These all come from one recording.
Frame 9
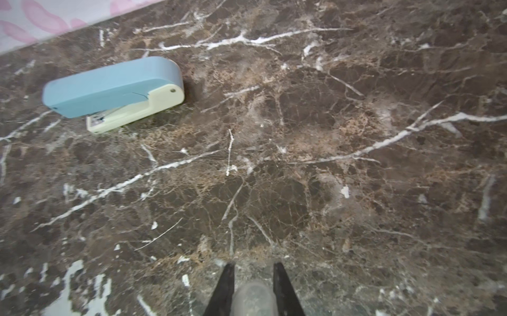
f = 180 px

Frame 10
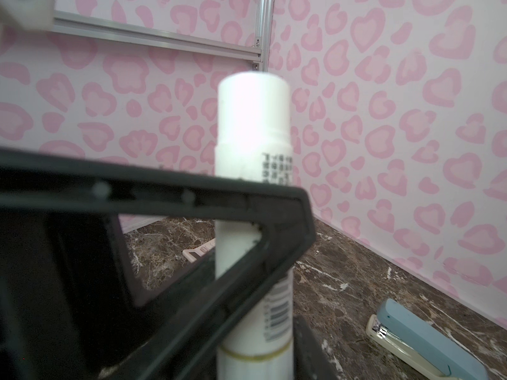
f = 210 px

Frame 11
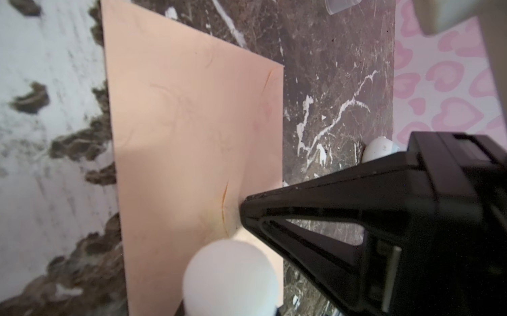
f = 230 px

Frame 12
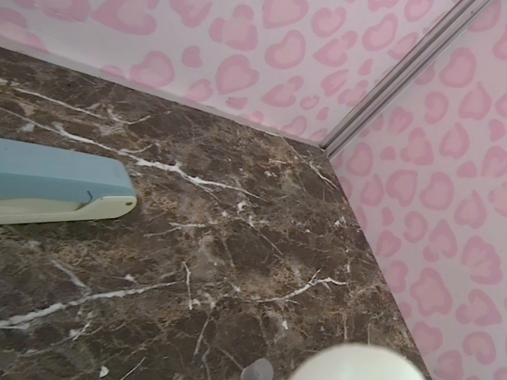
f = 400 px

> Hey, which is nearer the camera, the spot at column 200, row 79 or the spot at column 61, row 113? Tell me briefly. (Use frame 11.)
Closer: the spot at column 61, row 113
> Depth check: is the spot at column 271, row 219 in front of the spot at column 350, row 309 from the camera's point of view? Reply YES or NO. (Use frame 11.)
NO
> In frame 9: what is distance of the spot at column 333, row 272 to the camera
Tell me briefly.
The depth is 168 mm.
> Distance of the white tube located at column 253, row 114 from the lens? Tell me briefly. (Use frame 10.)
59 mm from the camera.
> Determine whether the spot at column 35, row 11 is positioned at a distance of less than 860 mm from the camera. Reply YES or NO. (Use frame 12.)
YES
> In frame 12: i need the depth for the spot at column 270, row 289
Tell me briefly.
Maybe 527 mm.
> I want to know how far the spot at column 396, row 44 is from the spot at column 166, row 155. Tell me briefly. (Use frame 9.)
Estimated: 307 mm.
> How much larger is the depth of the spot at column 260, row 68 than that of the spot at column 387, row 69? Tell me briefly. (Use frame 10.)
Roughly 210 mm.
